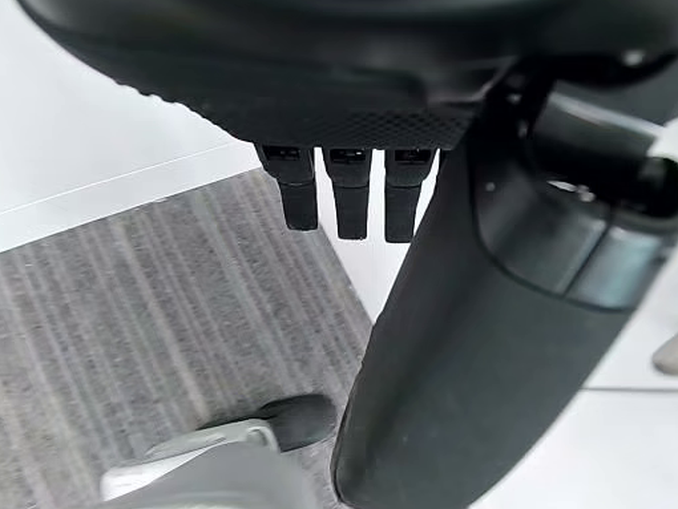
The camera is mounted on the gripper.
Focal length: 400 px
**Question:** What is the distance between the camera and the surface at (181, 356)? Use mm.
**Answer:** The surface at (181, 356) is at a depth of 603 mm.

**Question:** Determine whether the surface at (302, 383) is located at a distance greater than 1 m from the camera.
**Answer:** Nope.

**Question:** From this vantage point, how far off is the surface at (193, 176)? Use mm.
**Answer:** Measured from the camera, the surface at (193, 176) is 619 mm away.

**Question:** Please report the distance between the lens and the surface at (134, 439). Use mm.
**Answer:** Measured from the camera, the surface at (134, 439) is 567 mm away.

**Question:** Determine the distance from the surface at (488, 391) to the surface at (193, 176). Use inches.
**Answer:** Straight-line distance, the surface at (488, 391) to the surface at (193, 176): 25 in.

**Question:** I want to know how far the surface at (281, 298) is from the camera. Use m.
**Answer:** The surface at (281, 298) appears at a camera distance of 0.64 m.

